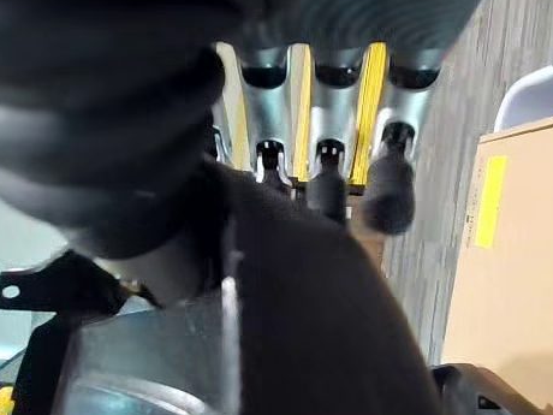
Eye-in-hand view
Question: Which one is more in the foreground, the spot at column 316, row 154 or the spot at column 70, row 219?
(a) the spot at column 316, row 154 (b) the spot at column 70, row 219
Answer: b

Question: Is the spot at column 207, row 112 further away from the camera than the spot at column 483, row 159?
(a) Yes (b) No
Answer: b

Question: Which one is deeper in the image, the spot at column 176, row 35 or the spot at column 278, row 201?
(a) the spot at column 176, row 35 (b) the spot at column 278, row 201
Answer: b

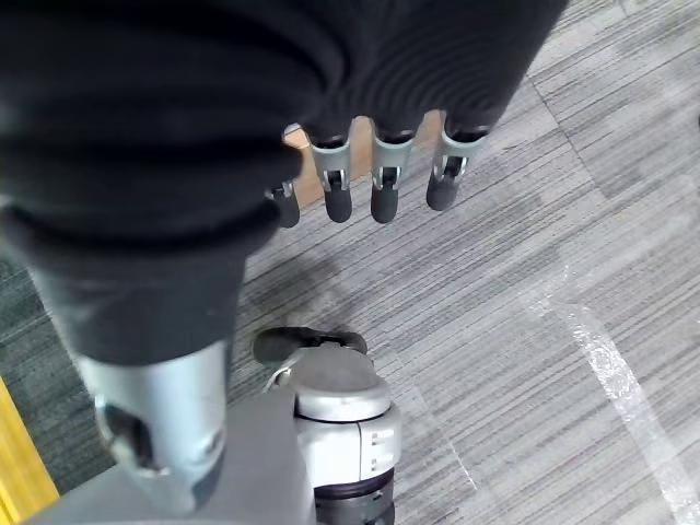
Question: Which one is more in the foreground, the spot at column 462, row 490 or the spot at column 269, row 77?
(a) the spot at column 462, row 490 (b) the spot at column 269, row 77
Answer: b

Question: Which one is deeper in the image, the spot at column 107, row 369 or the spot at column 524, row 253?
(a) the spot at column 524, row 253 (b) the spot at column 107, row 369
Answer: a

